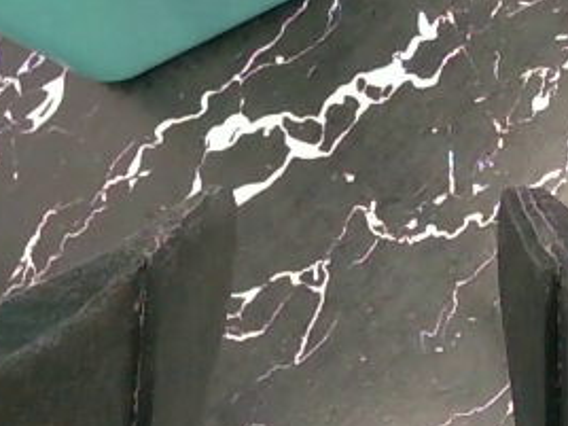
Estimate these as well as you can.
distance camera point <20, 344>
0.081 m
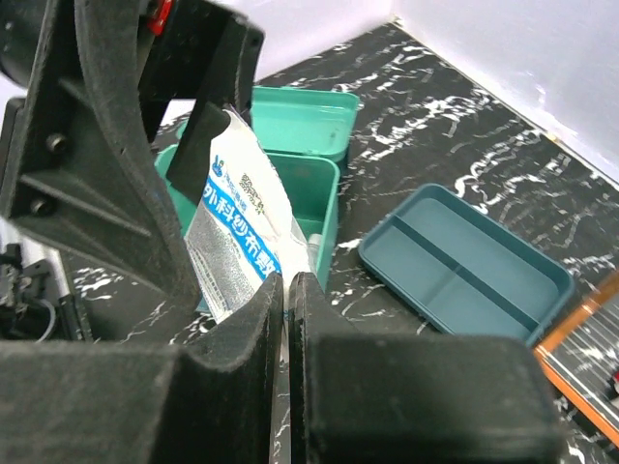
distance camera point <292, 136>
0.517 m
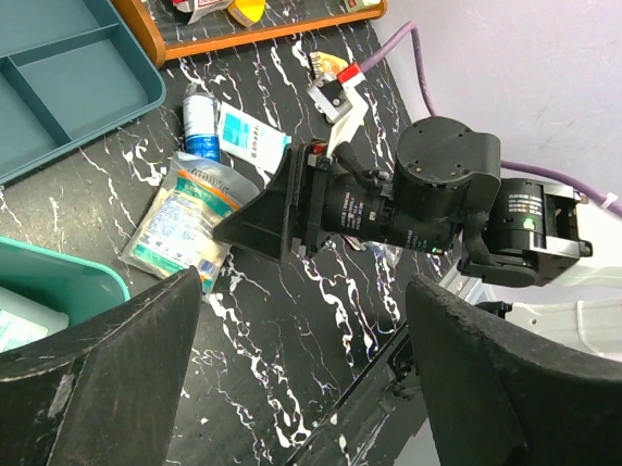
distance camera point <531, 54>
0.664 m
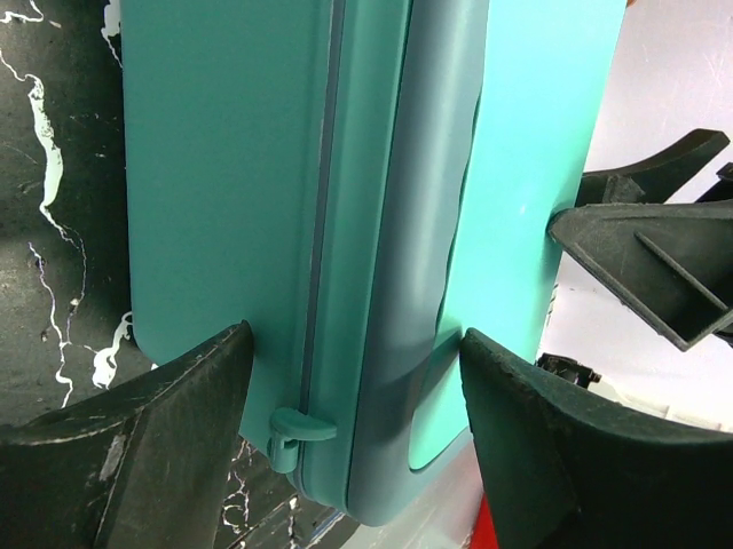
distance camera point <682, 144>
0.250 m
